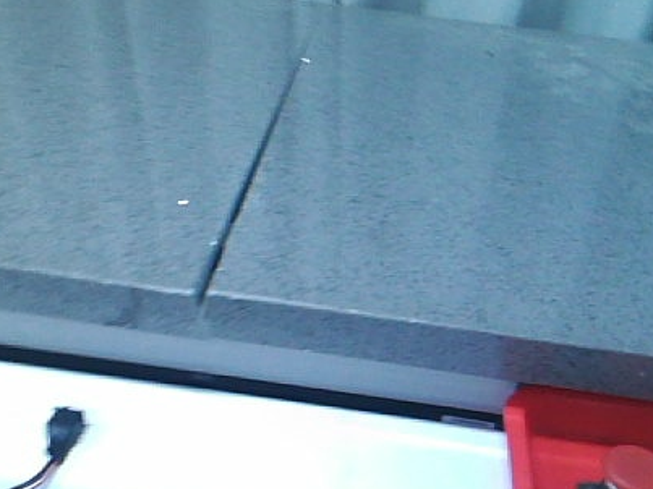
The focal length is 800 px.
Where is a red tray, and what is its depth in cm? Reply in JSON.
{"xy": [561, 429], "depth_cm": 56.2}
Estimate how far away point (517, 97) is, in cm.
81.3
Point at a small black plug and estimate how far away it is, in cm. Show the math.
Location: (67, 421)
Opposite edges: (50, 457), (73, 410)
Apparent size = √((73 - 50)² + (457 - 410)²) = 52 px
Actual size ≈ 3.4 cm
Depth = focal length × actual size / apparent size = 800 × 3.4 / 52 = 52.3 cm
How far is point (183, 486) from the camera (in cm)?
51.5
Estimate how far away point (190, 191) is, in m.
0.615
